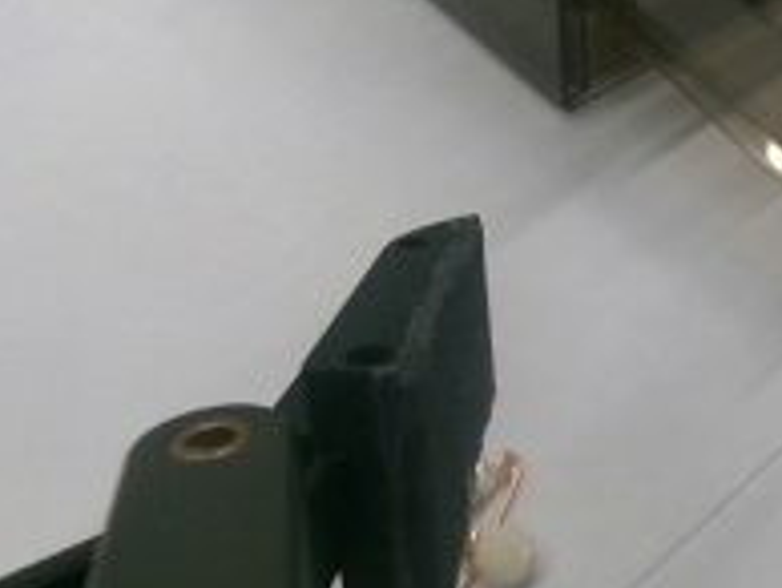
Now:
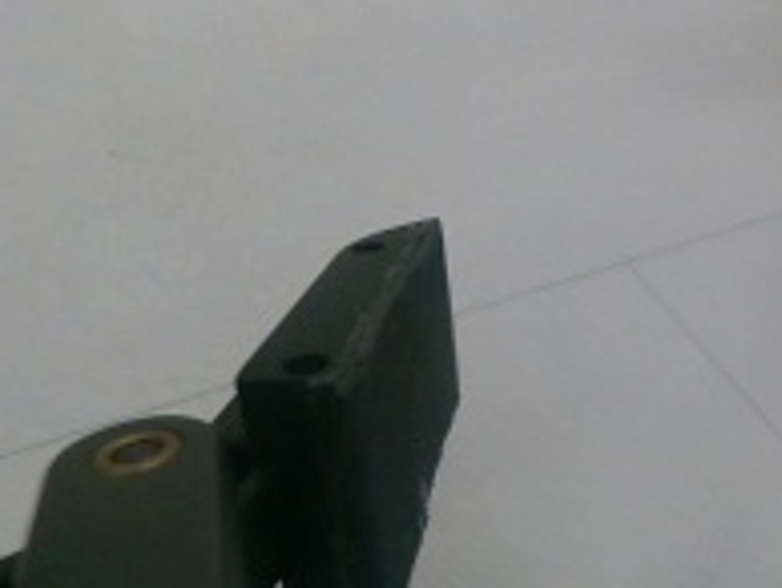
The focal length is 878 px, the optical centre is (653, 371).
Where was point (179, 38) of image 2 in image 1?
out of view
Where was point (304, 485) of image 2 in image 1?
on the gripper
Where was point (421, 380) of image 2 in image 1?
on the gripper
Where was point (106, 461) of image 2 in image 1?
on the gripper
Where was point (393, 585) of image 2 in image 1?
on the gripper
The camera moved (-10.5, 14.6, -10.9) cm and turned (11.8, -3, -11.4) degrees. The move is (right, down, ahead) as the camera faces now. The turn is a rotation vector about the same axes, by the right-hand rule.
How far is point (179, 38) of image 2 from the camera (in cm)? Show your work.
In image 1: out of view, so can't triangulate
Depth ≈ 25.6 cm
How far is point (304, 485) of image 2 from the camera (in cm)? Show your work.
In image 1: it moves with the camera, so can't triangulate
Depth ≈ 8.0 cm
